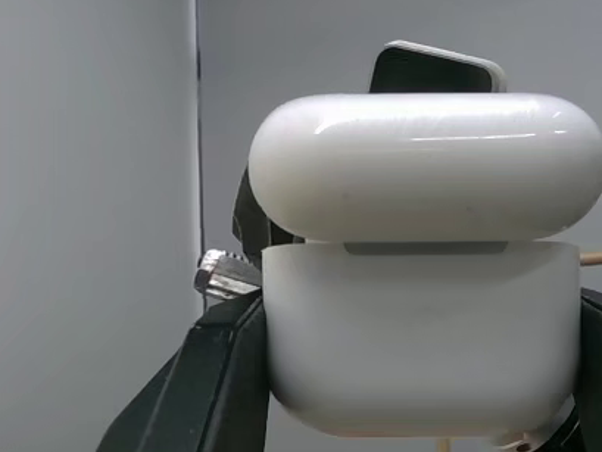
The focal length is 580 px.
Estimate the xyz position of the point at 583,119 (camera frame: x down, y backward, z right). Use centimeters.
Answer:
(-1.4, -7.4, 3.7)

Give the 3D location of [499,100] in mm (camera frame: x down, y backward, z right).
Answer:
(-17, -76, 26)

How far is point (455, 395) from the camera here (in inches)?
3.19

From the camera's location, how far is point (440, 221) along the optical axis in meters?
0.078

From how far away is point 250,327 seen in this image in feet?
0.280

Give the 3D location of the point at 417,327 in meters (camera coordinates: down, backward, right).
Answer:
(0.015, -0.085, 0.017)

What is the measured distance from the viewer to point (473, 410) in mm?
81

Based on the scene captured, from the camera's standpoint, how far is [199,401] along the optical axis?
0.067 meters

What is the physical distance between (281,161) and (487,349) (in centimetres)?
4.0

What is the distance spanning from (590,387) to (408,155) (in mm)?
45

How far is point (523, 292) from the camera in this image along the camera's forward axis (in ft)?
0.270

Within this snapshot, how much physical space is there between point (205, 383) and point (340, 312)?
0.080 ft

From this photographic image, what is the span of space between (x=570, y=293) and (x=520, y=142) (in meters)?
0.026

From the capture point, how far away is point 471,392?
8.1cm

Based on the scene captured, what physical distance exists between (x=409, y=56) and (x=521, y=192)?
11.3cm

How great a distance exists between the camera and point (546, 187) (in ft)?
0.240

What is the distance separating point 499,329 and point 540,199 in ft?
0.068

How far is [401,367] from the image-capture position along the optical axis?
3.28 inches
